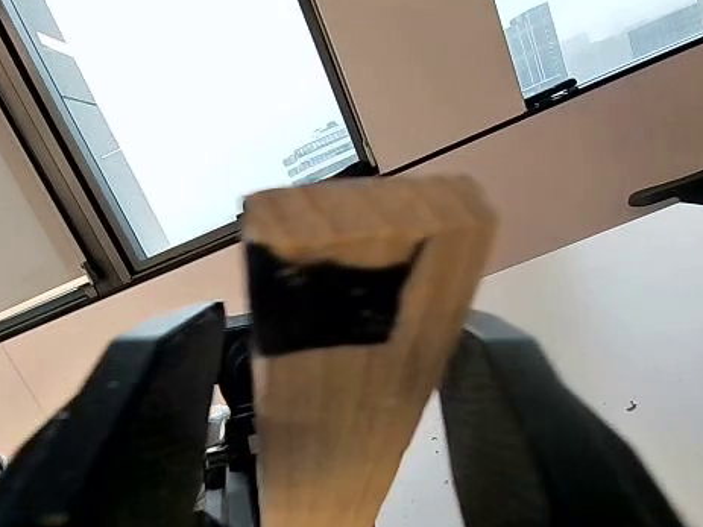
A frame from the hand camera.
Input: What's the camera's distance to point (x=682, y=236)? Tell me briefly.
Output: In this image, the depth of point (x=682, y=236) is roughly 72.0 centimetres.
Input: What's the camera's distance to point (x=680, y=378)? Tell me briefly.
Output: In this image, the depth of point (x=680, y=378) is roughly 43.2 centimetres.
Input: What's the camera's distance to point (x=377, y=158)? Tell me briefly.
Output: In this image, the depth of point (x=377, y=158) is roughly 143.3 centimetres.
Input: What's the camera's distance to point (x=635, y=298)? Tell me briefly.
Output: In this image, the depth of point (x=635, y=298) is roughly 60.2 centimetres.
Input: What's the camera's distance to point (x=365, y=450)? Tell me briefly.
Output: In this image, the depth of point (x=365, y=450) is roughly 10.0 centimetres.
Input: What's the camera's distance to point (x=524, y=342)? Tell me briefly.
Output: In this image, the depth of point (x=524, y=342) is roughly 7.5 centimetres.
